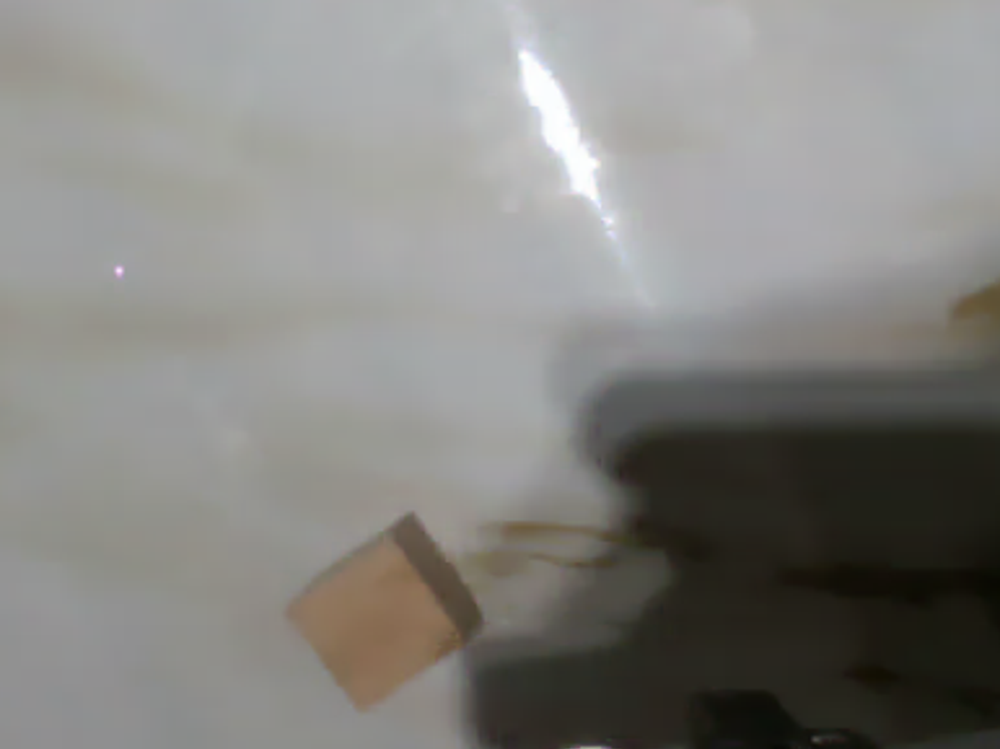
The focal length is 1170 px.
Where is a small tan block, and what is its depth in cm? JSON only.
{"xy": [389, 615], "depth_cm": 29.1}
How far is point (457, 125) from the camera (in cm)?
26.4
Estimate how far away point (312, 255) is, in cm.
27.2
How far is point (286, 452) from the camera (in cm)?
28.3
